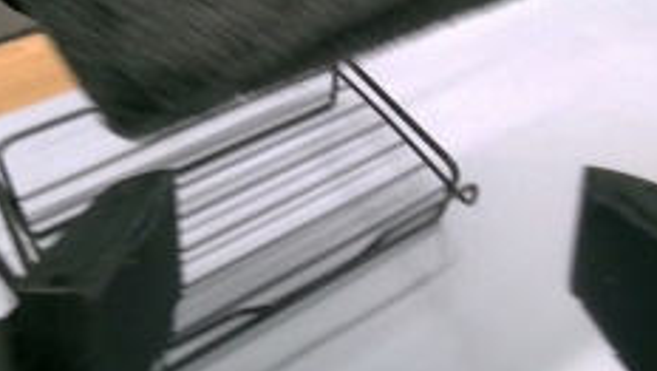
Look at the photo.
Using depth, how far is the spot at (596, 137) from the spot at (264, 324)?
24.6 cm
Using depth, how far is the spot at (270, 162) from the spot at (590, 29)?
27.5 cm
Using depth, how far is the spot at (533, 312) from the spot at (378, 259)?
8.4 cm
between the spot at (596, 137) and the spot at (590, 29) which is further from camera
The spot at (590, 29)
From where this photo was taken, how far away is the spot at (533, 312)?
31.9 cm
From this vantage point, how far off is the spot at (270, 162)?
37.0 cm
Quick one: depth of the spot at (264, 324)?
30.6 cm
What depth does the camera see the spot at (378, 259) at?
33.4 cm
